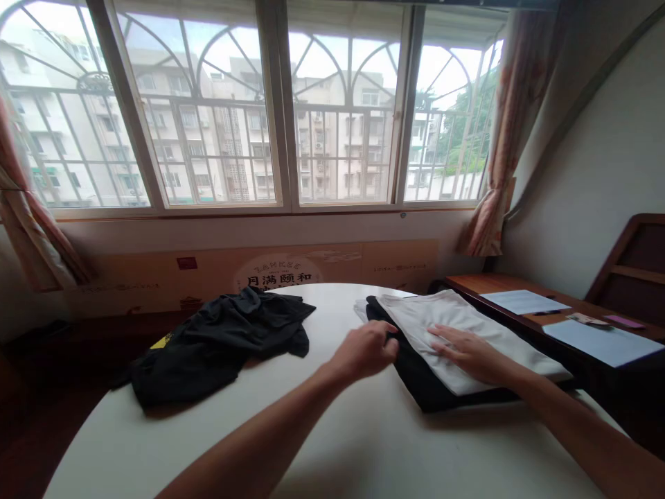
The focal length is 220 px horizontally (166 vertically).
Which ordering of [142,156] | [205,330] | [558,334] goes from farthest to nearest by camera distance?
[142,156]
[558,334]
[205,330]

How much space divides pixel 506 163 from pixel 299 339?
1.789 metres

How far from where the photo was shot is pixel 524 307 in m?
1.106

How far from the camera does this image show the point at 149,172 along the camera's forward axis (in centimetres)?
110.5

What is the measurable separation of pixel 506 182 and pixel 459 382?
1710 millimetres

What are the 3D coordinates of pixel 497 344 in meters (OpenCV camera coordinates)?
(0.308, 0.237, 0.436)

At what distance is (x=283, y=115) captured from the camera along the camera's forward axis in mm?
1169

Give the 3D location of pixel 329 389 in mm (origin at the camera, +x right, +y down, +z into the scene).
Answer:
(-5, 238, 282)

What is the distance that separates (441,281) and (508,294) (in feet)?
1.194

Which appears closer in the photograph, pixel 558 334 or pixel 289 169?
pixel 558 334

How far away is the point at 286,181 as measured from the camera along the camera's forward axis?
1.294m

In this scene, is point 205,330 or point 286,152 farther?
point 286,152

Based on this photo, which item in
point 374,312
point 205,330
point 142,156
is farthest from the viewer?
point 142,156

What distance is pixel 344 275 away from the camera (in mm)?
1609

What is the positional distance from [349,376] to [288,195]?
4.135 feet

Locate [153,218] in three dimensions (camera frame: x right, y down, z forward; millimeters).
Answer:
(-1032, -235, 1203)

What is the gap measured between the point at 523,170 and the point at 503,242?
0.628 meters

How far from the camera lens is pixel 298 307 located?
1.940 ft

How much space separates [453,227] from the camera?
5.668 ft

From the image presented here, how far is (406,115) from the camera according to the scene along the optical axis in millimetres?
1345

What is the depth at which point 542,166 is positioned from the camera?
1457 mm

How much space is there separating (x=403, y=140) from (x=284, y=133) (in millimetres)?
724
